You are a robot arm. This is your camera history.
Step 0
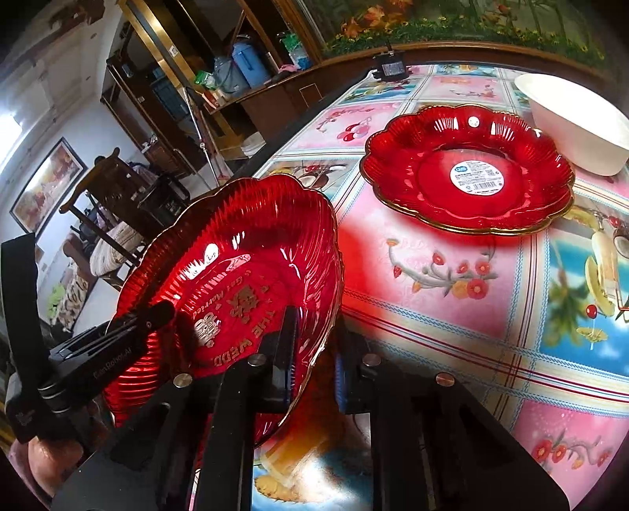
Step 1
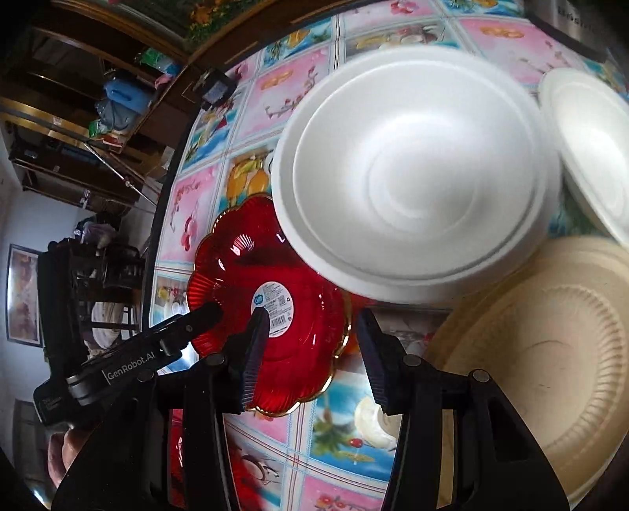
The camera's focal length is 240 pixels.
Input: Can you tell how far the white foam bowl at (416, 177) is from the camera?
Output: 14.0 cm
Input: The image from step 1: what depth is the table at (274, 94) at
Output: 24.3 cm
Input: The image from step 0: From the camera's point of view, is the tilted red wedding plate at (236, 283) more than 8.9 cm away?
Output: yes
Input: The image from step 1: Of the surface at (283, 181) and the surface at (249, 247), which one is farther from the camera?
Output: the surface at (249, 247)
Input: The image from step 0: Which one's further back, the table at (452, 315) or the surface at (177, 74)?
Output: the surface at (177, 74)
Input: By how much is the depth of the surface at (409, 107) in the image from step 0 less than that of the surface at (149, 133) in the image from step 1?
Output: 89.4 cm
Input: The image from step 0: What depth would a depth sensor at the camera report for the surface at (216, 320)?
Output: 16.5 cm
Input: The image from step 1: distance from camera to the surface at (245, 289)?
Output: 19.9 cm
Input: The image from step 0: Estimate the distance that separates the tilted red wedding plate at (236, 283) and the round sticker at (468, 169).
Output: 20.0 cm
